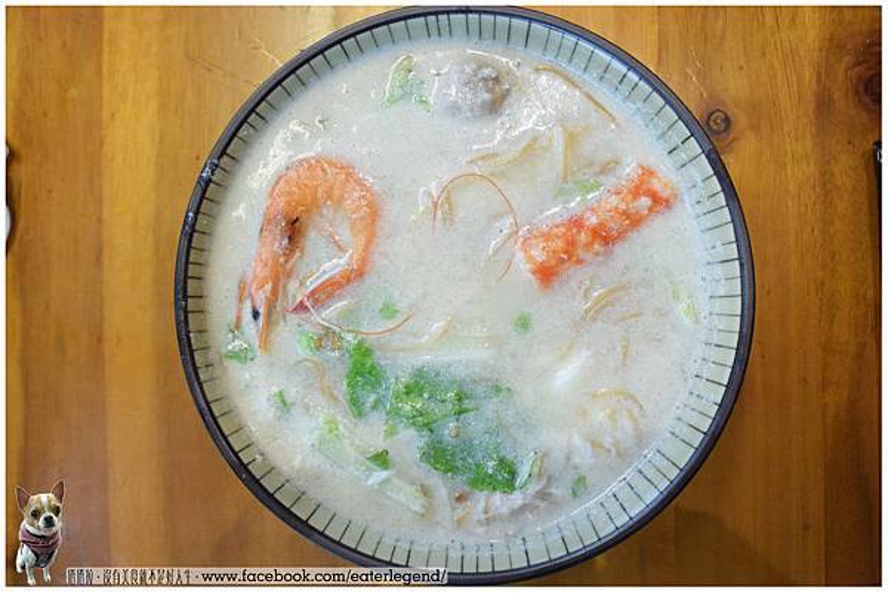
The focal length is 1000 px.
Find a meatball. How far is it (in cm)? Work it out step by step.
Pixel: (474, 89)
Endpoints: (441, 86), (508, 92)
Apparent span = √((508 - 441)² + (92 - 86)²) = 67 px
True span ≈ 2.4 cm
Distance = focal length × true span / apparent span = 1000 × 2.4 / 67 = 35.8 cm
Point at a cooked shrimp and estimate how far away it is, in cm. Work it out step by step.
Pixel: (292, 226)
Endpoints: (259, 348), (350, 166)
Apparent span = √((350 - 259)² + (348 - 166)²) = 203 px
True span ≈ 7.3 cm
Distance = focal length × true span / apparent span = 1000 × 7.3 / 203 = 36.0 cm
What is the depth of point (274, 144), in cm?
36.0
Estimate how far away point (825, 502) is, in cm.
38.3
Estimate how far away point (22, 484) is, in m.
0.40
